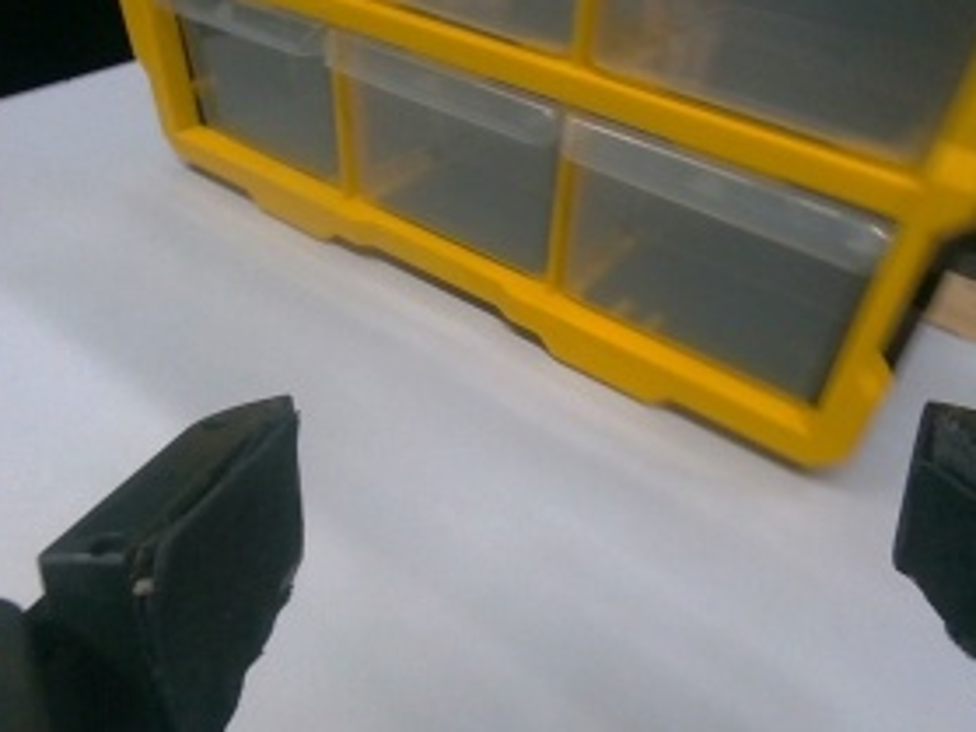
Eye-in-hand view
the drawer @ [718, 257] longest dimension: 11 cm
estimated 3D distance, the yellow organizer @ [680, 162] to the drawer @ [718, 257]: 4 cm
